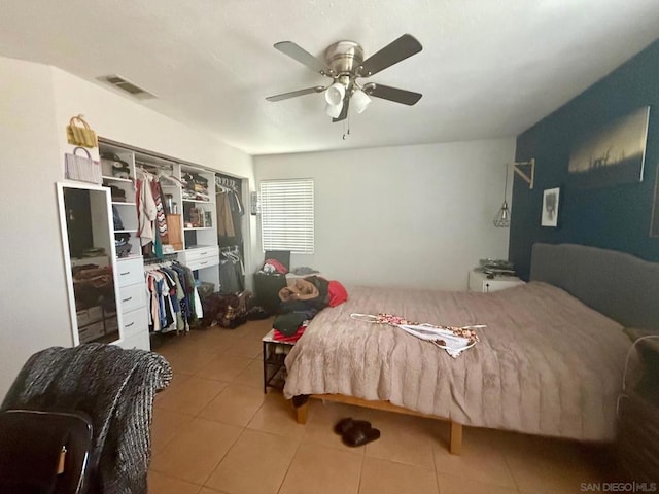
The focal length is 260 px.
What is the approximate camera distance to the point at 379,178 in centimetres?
382

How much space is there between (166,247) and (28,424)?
237 centimetres

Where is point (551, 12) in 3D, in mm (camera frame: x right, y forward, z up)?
(1141, 1339, 1205)

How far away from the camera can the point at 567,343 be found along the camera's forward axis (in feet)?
5.08

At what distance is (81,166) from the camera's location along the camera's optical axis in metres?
1.97

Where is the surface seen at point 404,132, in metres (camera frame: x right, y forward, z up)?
(0.90, 3.13, 1.38)

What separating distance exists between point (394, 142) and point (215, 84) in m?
2.34

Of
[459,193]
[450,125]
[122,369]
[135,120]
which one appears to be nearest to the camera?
[122,369]

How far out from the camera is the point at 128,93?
2.15 meters

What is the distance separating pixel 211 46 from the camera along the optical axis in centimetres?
158

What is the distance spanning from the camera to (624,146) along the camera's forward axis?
1.78 m

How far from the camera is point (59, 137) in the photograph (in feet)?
6.02

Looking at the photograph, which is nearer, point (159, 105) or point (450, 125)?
point (159, 105)

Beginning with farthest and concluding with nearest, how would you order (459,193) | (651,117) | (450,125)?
(459,193) > (450,125) > (651,117)

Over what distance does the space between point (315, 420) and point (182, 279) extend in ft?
7.00

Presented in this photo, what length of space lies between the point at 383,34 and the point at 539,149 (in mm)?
2391

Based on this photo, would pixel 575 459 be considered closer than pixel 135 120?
Yes

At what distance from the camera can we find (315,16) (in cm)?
135

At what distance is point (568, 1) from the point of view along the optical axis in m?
1.28

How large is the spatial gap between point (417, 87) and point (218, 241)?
3.19m

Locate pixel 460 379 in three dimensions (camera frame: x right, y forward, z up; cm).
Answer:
(74, 147, -75)

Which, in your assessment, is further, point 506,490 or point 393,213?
point 393,213

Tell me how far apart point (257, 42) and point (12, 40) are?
1416 millimetres
